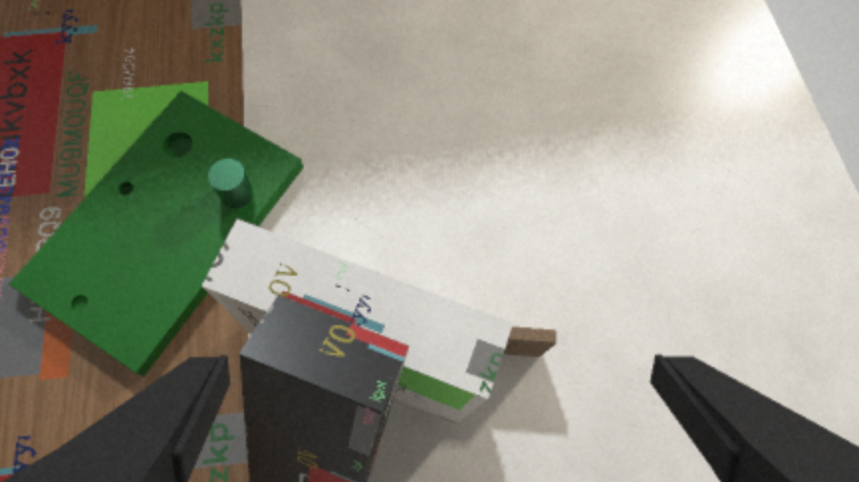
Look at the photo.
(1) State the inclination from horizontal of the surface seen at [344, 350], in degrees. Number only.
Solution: 23
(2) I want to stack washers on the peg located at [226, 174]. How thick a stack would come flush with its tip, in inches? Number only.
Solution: 1.1
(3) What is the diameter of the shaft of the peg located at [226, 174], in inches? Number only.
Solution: 0.9
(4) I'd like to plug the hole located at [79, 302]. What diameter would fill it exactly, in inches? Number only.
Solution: 0.4
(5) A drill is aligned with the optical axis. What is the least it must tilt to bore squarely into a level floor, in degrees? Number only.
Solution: 22
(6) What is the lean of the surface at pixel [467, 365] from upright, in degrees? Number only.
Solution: 90
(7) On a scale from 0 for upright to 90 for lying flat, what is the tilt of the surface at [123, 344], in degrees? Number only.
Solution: 90
